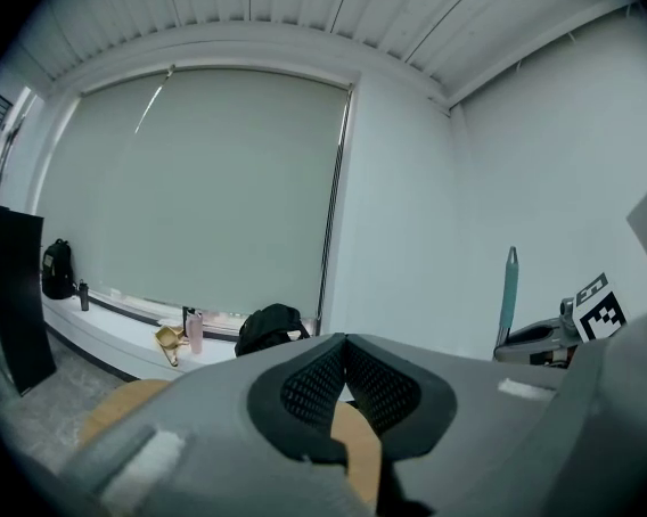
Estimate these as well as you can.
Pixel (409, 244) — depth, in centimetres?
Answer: Around 102.5 centimetres.
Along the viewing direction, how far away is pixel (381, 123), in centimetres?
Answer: I'd say 97.4 centimetres.
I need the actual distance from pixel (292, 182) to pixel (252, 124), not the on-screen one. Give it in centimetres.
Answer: Roughly 53.8 centimetres in a straight line.
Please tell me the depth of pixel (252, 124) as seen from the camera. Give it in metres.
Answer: 0.992 metres from the camera.
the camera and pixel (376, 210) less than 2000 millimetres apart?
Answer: Yes
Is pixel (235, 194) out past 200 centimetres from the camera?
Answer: No
